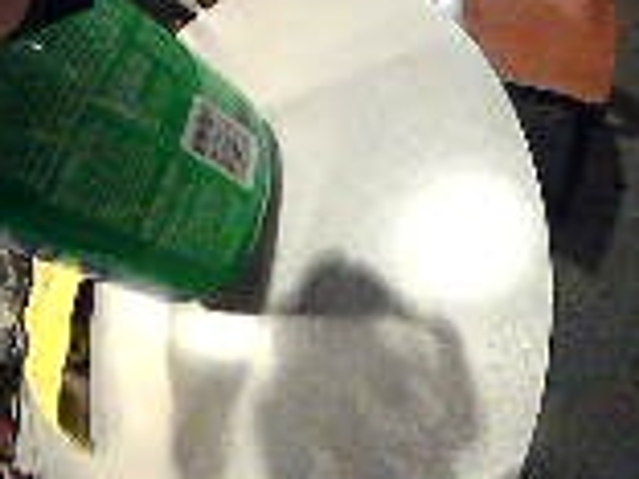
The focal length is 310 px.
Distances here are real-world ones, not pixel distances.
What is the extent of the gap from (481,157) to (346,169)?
2.15 inches

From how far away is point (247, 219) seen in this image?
0.13 m

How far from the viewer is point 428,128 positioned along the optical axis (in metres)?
0.12

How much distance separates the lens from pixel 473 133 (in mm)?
106

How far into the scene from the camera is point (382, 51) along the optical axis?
0.470 ft

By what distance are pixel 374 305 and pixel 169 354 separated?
11.5 cm

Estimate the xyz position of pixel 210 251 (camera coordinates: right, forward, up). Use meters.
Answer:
(-0.042, 0.116, -0.005)

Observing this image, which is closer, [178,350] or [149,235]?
[149,235]

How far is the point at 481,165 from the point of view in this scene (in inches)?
3.98

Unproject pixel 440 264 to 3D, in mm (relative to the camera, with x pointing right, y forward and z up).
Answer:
(40, 99, -8)

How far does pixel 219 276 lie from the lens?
125mm

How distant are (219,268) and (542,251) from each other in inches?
4.59

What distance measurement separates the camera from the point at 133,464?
13.5cm

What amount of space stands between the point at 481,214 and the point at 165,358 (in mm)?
164

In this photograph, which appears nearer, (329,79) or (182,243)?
(182,243)

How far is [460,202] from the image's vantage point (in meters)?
0.10

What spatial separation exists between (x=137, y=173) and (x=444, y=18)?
0.16 metres

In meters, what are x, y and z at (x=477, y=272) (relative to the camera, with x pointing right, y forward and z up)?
(0.050, 0.093, -0.011)

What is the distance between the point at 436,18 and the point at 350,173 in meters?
0.10

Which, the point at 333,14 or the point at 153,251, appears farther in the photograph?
the point at 333,14

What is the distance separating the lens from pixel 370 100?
0.447 ft
